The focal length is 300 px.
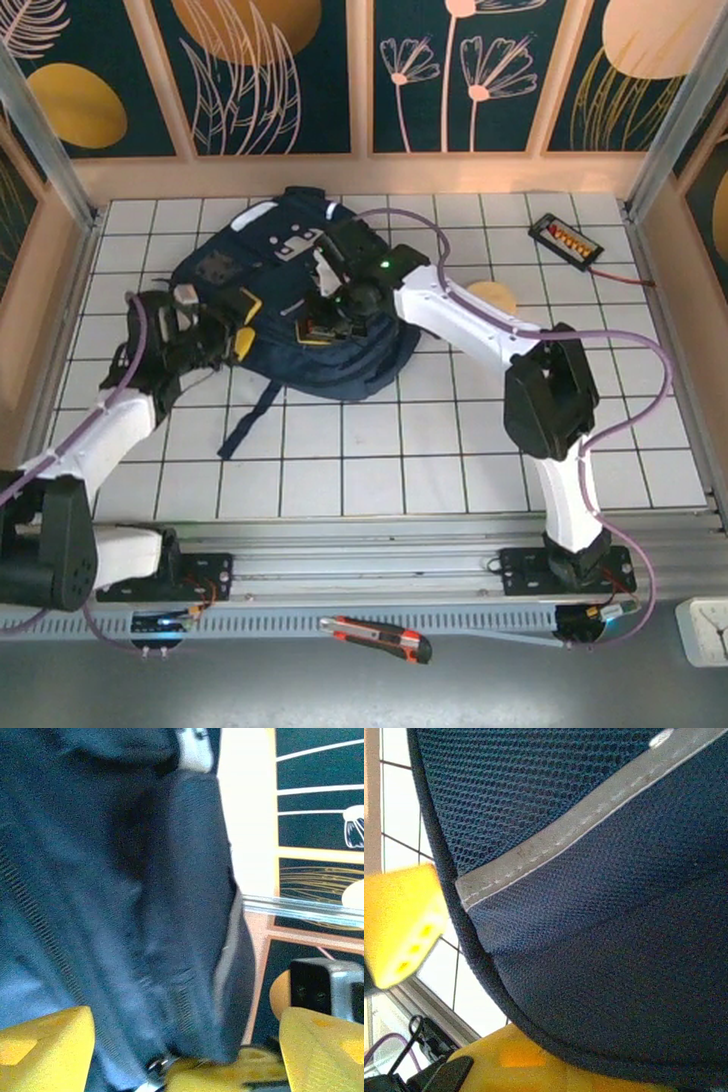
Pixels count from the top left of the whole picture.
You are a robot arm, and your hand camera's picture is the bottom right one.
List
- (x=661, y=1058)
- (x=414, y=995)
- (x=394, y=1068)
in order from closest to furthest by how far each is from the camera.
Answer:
(x=661, y=1058), (x=394, y=1068), (x=414, y=995)

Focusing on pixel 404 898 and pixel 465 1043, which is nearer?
pixel 404 898

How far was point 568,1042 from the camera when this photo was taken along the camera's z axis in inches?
2.68

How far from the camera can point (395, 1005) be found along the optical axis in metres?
0.553

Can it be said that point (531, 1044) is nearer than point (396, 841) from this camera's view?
Yes

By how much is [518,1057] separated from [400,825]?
0.430m

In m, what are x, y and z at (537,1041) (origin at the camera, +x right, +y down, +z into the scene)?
(-0.002, 0.031, 0.070)

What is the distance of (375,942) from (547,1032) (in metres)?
0.108

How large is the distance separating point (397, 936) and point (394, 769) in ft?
1.178

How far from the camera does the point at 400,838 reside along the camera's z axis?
0.429 meters

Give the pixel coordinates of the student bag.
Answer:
[634, 955]

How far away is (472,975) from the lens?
1.243ft

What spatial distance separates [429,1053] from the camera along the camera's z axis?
0.460 m

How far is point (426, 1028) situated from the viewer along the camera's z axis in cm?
46.4

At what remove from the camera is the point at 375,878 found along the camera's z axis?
0.141m

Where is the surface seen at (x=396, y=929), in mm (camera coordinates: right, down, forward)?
(-69, 9, 140)

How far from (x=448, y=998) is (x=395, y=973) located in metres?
0.304

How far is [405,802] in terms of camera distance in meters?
0.403
